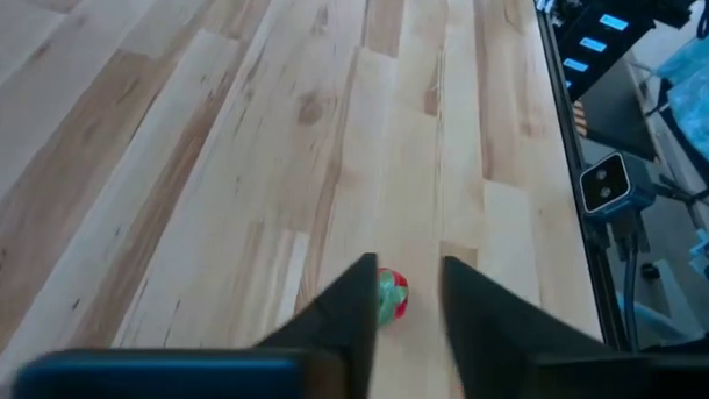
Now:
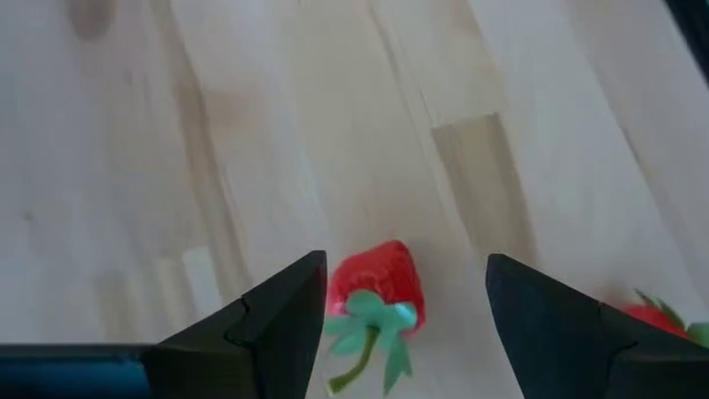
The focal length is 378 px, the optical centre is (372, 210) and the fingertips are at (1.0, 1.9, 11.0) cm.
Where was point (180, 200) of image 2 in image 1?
[308, 208]
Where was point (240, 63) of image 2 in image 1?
[364, 163]
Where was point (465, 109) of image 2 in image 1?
[462, 239]
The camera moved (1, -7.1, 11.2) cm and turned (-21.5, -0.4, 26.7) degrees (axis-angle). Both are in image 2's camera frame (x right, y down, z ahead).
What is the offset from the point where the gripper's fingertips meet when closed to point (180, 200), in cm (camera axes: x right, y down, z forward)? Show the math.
In image 1: (308, 208)
Lens distortion: small
Corrected for the turn = (308, 208) rotated by (21.5, 0.4, -26.7) degrees = (279, 96)
Disparity in y = 96 - 200 = -104 px
Pixels from centre = 96 - 210 = -114 px
Depth = (focal length * move down - pixels from centre * move ahead) / disparity = (378 * (-7.1) - (-114) * 11.2) / (-104) = (-2683.8 - (-1276.8)) / (-104) = -1407 / (-104) = 13.5 cm
Right of the camera = (x - centre x) * depth / focal length = (180 - 372) * 13.5 / 378 = -6.9 cm
Down from the camera = (y - centre y) * depth / focal length = (200 - 210) * 13.5 / 378 = -0.4 cm
Offset = (right, down, depth) - fingertips = (-6.9, -0.4, 13.5) - (1.0, 1.9, 11.0) = (-7.9, -2.3, 2.5) cm
Between the fingers? no
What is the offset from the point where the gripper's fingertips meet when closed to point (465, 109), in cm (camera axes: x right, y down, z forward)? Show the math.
In image 1: (462, 239)
Lens distortion: small
Corrected for the turn = (462, 239) rotated by (21.5, 0.4, -26.7) degrees = (440, 50)
Disparity in y = 50 - 109 = -59 px
Pixels from centre = 50 - 210 = -160 px
Depth = (focal length * move down - pixels from centre * move ahead) / disparity = (378 * (-7.1) - (-160) * 11.2) / (-59) = (-2683.8 - (-1792)) / (-59) = -891.8 / (-59) = 15.1 cm
Right of the camera = (x - centre x) * depth / focal length = (465 - 372) * 15.1 / 378 = 3.7 cm
Down from the camera = (y - centre y) * depth / focal length = (109 - 210) * 15.1 / 378 = -4.0 cm
Offset = (right, down, depth) - fingertips = (3.7, -4.0, 15.1) - (1.0, 1.9, 11.0) = (2.7, -5.9, 4.1) cm
Between the fingers? no
